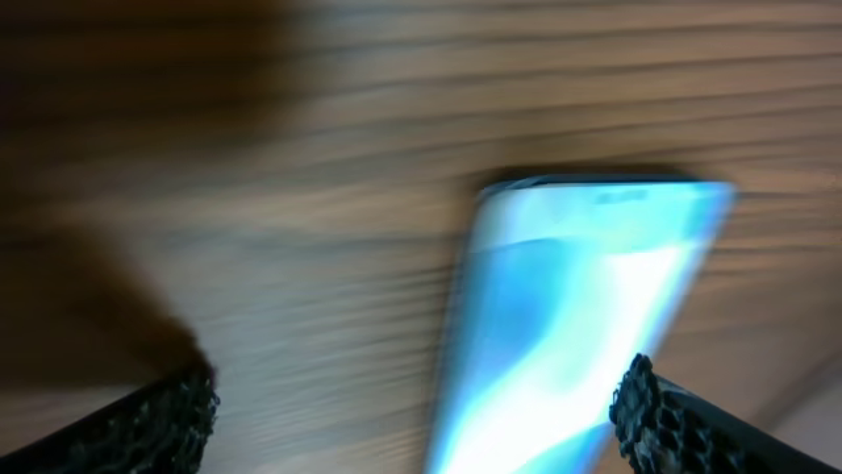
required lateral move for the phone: right
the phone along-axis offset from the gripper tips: 3.0 centimetres
